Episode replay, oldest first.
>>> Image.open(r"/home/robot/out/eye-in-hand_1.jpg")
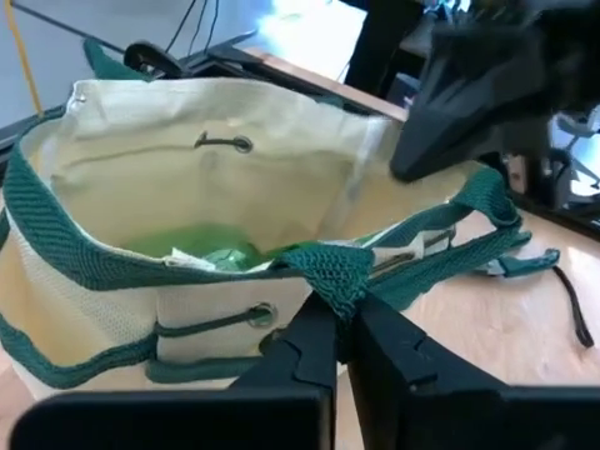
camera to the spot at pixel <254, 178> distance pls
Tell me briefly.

Roughly 214 mm from the viewpoint.

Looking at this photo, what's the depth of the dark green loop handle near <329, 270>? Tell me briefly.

Approximately 93 mm.

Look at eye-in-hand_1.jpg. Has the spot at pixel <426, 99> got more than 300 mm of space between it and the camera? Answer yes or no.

no

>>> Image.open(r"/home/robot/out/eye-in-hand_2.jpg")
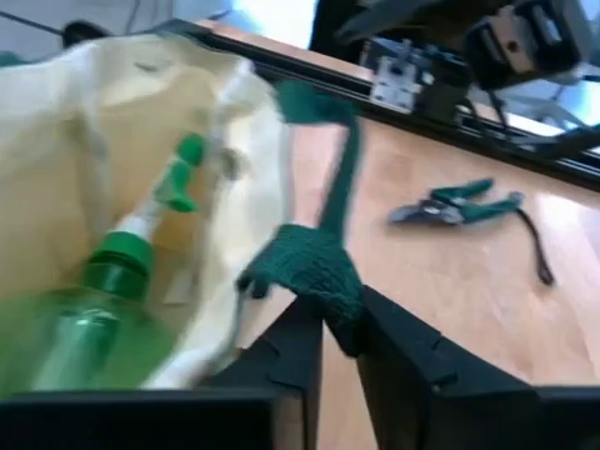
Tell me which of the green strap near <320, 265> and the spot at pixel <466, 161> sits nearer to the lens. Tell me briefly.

Going with the green strap near <320, 265>.

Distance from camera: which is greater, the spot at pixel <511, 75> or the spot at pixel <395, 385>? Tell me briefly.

The spot at pixel <511, 75>.

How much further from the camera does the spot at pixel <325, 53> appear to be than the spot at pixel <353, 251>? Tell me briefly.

The gap is 517 mm.

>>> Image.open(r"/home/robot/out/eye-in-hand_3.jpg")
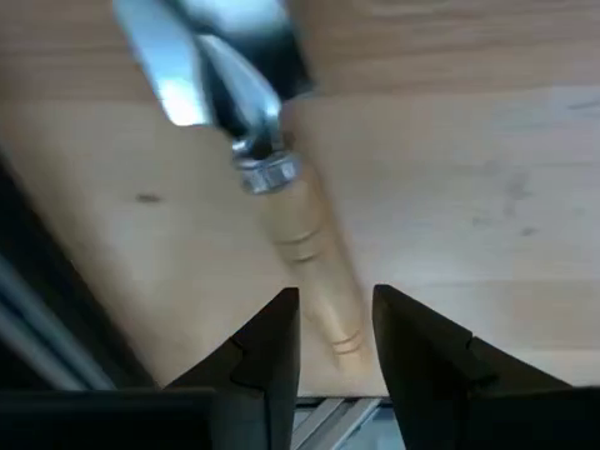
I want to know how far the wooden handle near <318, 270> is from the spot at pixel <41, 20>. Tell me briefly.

That's roughly 91 mm.

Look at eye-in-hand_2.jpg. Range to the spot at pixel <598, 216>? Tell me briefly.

Approximately 447 mm.

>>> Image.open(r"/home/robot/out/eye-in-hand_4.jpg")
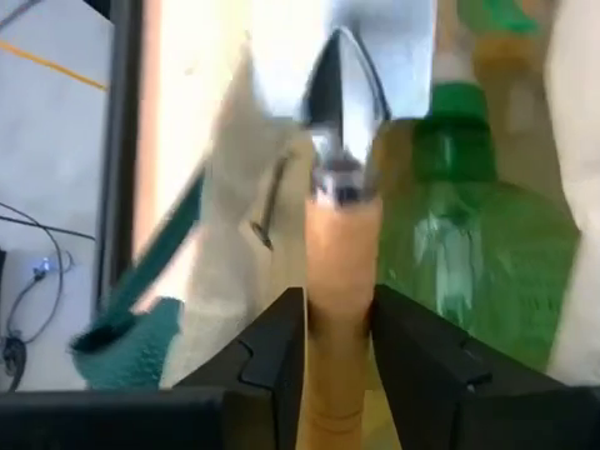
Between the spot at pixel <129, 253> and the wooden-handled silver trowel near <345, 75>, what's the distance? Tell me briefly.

It comes to 274 mm.

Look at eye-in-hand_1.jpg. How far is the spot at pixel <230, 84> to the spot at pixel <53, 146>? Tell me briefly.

Roughly 85 mm in a straight line.

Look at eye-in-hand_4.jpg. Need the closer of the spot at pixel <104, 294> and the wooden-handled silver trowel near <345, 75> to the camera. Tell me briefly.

The wooden-handled silver trowel near <345, 75> is closer.

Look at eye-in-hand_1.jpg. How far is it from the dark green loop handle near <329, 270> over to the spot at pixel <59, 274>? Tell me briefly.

~72 mm

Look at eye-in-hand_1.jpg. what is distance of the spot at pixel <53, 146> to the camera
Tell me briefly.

Close to 158 mm.

